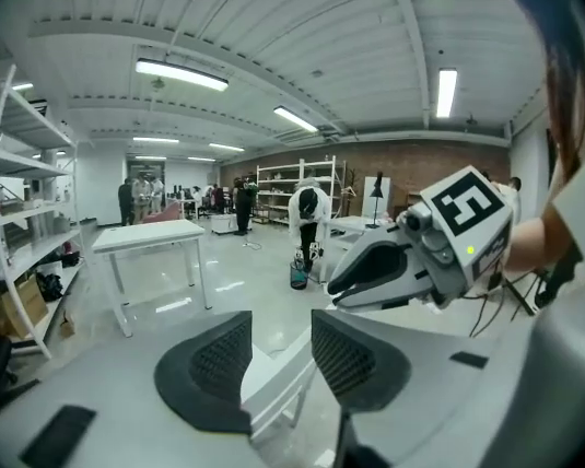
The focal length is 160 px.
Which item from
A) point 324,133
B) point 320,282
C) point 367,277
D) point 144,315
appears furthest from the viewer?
point 324,133

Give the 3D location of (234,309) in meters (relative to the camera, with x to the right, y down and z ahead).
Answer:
(-0.531, 0.713, 1.404)

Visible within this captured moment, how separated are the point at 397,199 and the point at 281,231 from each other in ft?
9.900

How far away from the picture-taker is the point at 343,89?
2.198 m

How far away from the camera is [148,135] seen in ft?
11.245

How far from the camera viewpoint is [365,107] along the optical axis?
8.822 ft

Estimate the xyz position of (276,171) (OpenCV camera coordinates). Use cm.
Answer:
(-54.6, -215.0, 536.7)

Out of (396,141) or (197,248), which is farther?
(396,141)

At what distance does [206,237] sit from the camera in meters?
3.501

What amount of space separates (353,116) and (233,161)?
427.1 centimetres

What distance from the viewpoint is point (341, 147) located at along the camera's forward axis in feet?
13.438

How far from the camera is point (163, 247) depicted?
2.674 metres

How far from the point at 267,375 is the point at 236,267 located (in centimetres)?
222.0

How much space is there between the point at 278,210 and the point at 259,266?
10.951 ft

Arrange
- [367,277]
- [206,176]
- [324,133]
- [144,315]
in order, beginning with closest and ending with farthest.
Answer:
[367,277], [144,315], [324,133], [206,176]

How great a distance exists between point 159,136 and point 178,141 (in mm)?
745

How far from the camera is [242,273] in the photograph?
2.075 metres

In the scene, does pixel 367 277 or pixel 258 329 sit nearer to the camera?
pixel 367 277

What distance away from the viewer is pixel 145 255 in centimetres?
225.3

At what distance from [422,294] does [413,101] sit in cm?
372.8

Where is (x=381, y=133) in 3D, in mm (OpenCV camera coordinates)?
(2064, -2277, 3200)

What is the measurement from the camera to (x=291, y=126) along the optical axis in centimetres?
398.6

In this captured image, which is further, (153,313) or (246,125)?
(246,125)
